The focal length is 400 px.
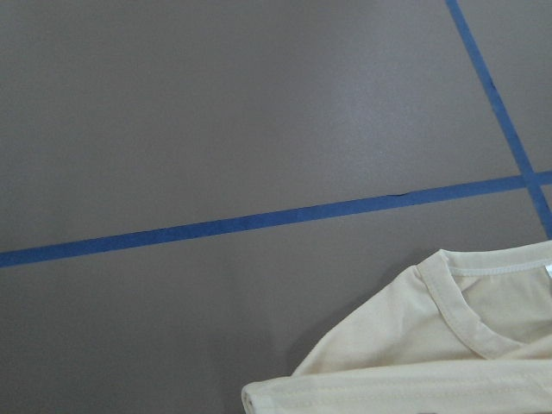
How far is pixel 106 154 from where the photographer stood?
0.284 m

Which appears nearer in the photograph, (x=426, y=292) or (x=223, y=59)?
(x=426, y=292)

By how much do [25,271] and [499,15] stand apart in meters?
0.413

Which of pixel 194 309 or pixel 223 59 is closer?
pixel 194 309

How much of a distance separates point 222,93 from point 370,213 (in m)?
0.142

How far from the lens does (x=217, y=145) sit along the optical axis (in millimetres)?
288

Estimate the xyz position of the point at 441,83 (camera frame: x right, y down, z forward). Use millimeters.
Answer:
(129, -99, 313)

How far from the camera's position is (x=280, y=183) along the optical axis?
27.8 cm

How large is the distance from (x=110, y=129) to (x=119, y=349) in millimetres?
153

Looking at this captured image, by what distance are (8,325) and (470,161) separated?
0.322m

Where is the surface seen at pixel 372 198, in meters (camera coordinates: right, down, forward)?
(0.066, -0.007, 0.276)

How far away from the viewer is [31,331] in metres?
0.239

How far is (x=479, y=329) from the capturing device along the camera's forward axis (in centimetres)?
23.7

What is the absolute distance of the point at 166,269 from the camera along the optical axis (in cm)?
25.5

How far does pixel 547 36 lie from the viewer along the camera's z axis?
0.333m

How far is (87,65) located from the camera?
31.1cm

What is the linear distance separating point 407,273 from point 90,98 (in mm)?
257

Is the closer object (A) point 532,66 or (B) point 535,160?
(B) point 535,160

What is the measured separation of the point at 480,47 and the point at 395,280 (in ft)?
0.704

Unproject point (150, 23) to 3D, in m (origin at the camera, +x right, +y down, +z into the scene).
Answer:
(-0.103, -0.152, 0.327)

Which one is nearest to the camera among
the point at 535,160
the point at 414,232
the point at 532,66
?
the point at 414,232

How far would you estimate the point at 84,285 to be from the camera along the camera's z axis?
250 millimetres

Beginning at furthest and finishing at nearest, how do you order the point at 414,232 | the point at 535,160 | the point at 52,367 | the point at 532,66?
the point at 532,66 → the point at 535,160 → the point at 414,232 → the point at 52,367
